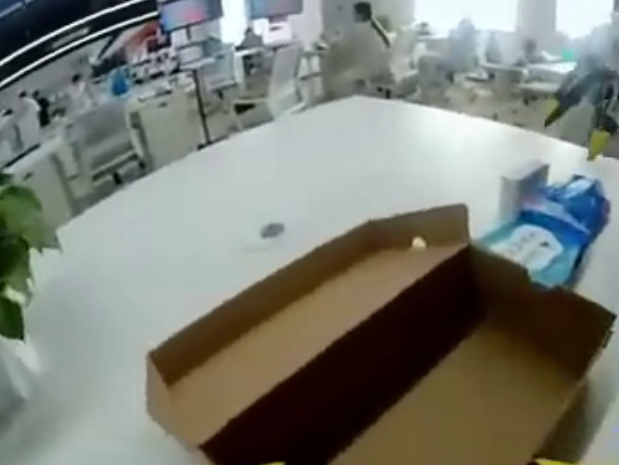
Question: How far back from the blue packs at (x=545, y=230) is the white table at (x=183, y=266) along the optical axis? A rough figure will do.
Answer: 14cm more distance.

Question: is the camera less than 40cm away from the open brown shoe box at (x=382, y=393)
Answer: Yes.

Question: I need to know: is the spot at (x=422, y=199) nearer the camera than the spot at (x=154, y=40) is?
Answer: Yes.

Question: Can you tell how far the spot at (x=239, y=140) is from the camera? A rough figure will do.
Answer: It's roughly 107cm from the lens.

